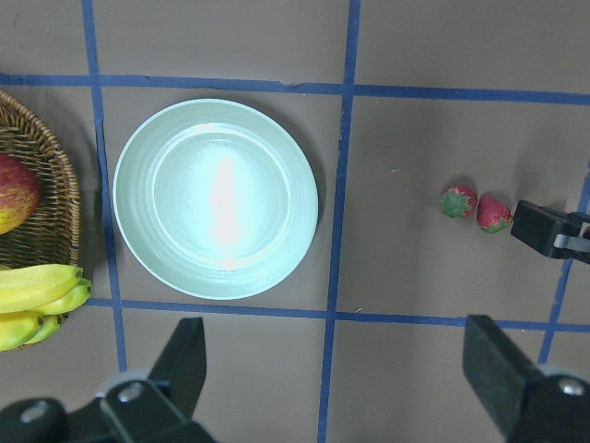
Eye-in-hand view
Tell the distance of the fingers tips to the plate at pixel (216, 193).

approximately 291mm

